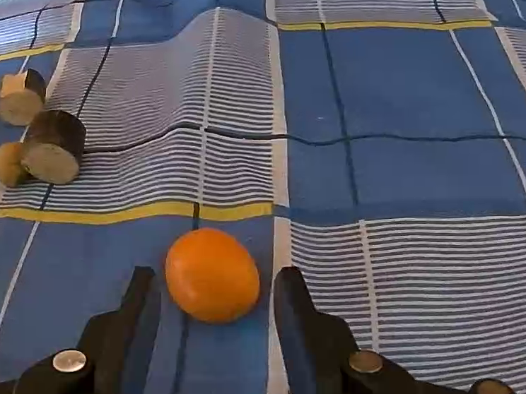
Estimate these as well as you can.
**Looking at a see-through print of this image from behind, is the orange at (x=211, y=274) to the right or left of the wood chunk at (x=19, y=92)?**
Left.

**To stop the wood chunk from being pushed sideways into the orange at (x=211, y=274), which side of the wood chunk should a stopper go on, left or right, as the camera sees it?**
Right.

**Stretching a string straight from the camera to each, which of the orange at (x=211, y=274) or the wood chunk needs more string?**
The wood chunk.

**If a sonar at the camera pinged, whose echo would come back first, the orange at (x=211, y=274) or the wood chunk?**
The orange.

